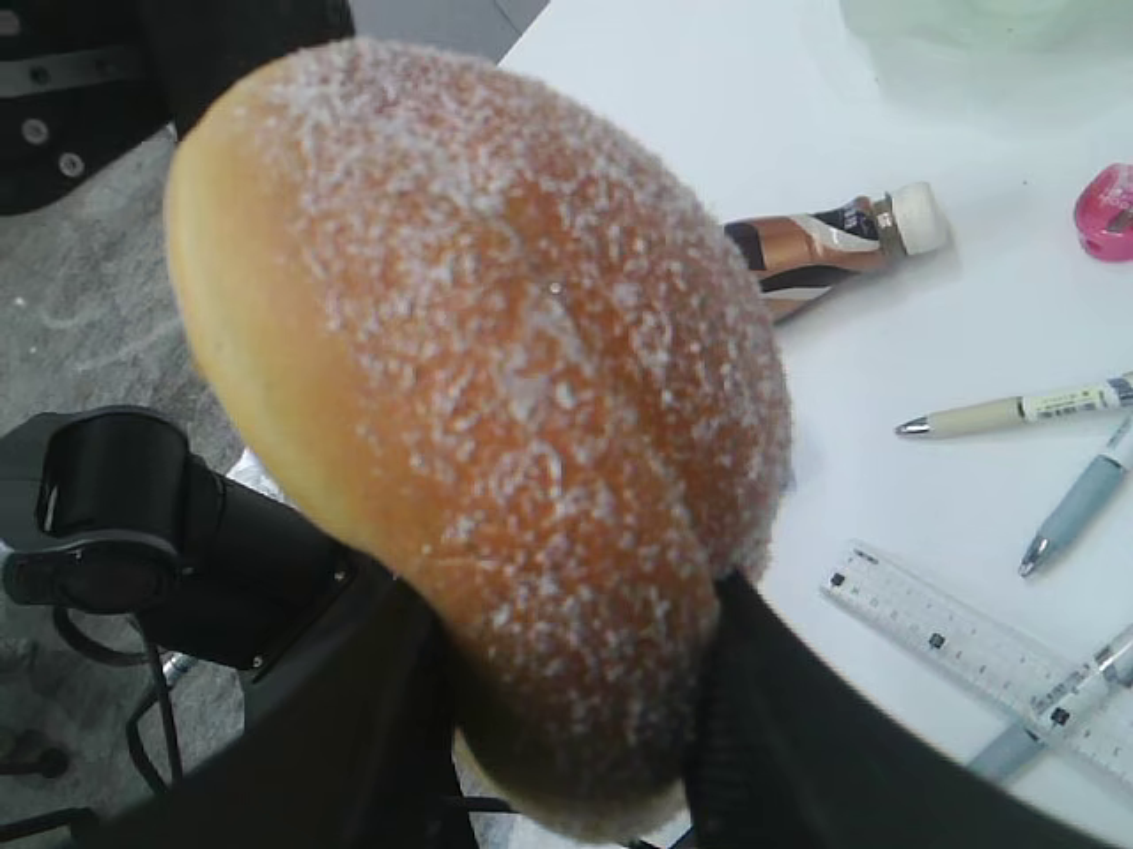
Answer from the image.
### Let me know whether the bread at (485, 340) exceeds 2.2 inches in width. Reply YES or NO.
YES

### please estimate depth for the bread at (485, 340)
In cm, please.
8.4 centimeters

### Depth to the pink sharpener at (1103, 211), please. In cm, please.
37.5 centimeters

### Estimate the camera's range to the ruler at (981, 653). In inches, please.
13.4 inches

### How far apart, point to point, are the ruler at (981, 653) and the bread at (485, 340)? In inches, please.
12.8 inches

